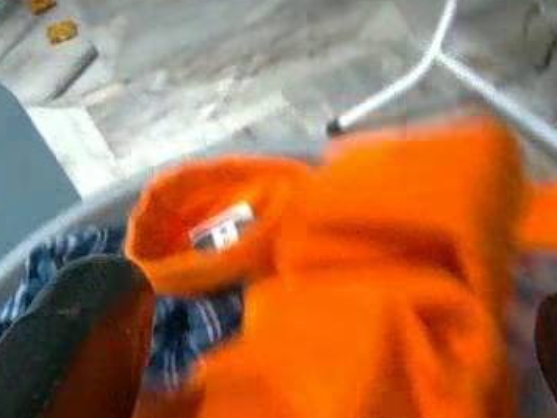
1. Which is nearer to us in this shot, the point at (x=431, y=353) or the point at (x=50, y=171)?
The point at (x=431, y=353)
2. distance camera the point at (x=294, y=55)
Approx. 137.5 cm
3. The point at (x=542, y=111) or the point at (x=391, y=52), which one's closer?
The point at (x=542, y=111)
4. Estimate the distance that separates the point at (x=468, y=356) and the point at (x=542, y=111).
Approx. 110.7 cm
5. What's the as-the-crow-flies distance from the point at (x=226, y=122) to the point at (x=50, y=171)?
Approx. 87.0 cm
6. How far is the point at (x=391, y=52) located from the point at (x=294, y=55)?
Approx. 20.6 cm
